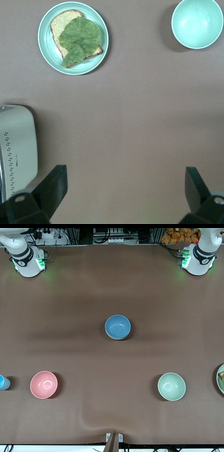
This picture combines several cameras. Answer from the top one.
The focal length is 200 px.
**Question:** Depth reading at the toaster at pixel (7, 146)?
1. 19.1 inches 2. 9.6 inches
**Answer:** 1. 19.1 inches

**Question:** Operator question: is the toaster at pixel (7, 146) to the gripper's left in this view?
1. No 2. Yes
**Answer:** 2. Yes

